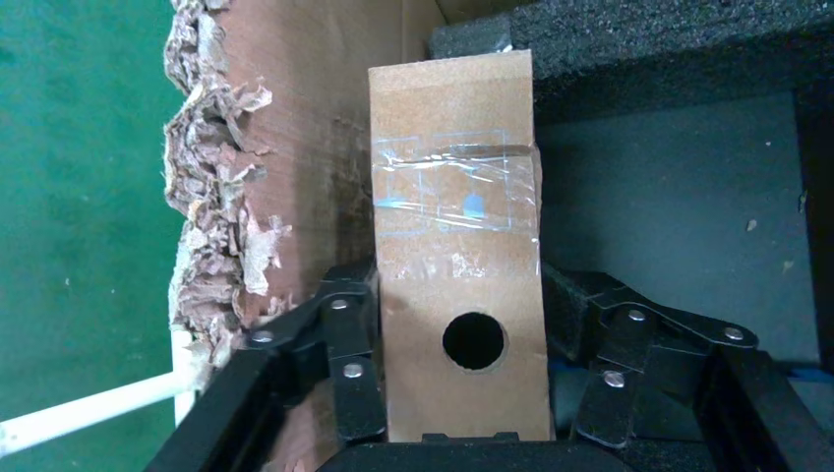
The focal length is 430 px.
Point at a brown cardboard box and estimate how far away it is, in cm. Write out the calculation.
Pixel: (452, 147)
Edges: (376, 252), (537, 245)
Apparent size = √((537 - 376)² + (252 - 245)²) = 161 px
True size ≈ 5.2 cm
Depth = focal length · true size / apparent size = 430 · 5.2 / 161 = 13.9 cm
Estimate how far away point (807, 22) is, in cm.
19.6
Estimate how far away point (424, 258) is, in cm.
13.9
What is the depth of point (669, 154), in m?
0.299
